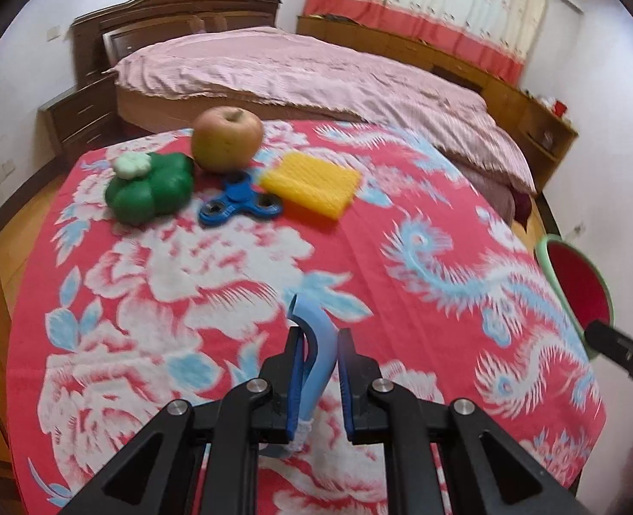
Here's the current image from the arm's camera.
Operator: Tell me the distance between the camera and the spot at pixel (359, 296). Report lengths in mm.
Robot: Approximately 182 mm
Operator: The spot at pixel (153, 406) vs the spot at pixel (479, 71): is the first one farther from the camera? Answer yes or no.
Robot: No
Operator: how far the spot at pixel (504, 119) from the spot at pixel (399, 363)
Report lengths in mm.
Robot: Approximately 2884 mm
Operator: Let me know the depth of the spot at pixel (504, 119). Report lengths in mm.
Robot: Approximately 1867 mm
